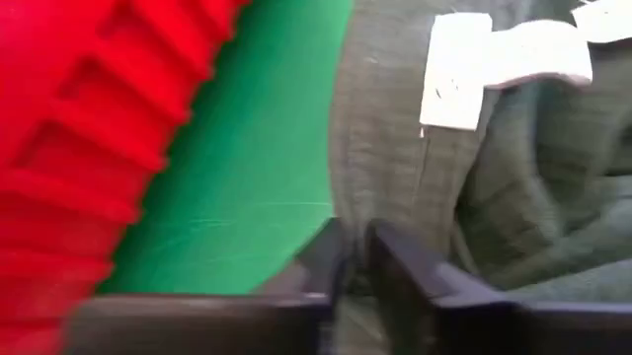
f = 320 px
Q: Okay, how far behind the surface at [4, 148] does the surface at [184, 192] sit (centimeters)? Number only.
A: 8.8
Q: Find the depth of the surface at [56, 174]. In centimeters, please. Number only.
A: 13.5
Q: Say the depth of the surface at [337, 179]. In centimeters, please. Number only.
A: 11.5
